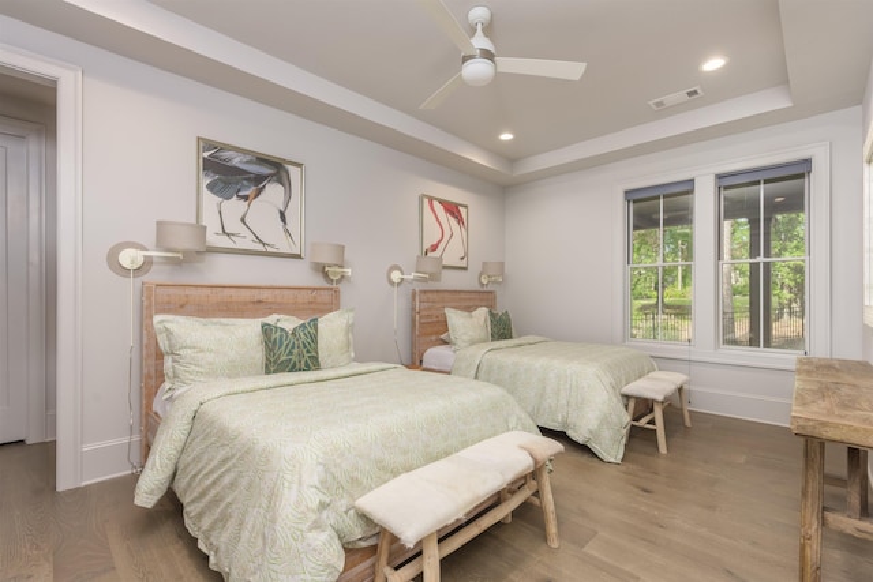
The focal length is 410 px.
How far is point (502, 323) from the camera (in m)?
4.332
